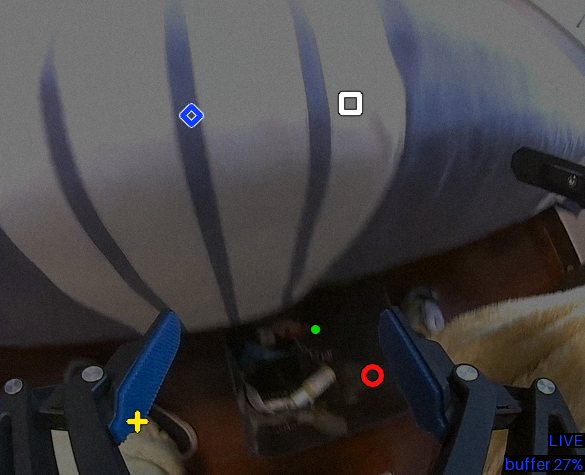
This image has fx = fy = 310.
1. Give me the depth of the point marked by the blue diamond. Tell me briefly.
104 millimeters from the camera.
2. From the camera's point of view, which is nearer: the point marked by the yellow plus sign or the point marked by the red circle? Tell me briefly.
The nearer one is the point marked by the yellow plus sign.
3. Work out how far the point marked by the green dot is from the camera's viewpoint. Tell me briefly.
518 millimeters, roughly.
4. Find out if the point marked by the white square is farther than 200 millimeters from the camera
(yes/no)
No.
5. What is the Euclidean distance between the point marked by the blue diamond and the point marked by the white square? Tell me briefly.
Just about 68 millimeters.
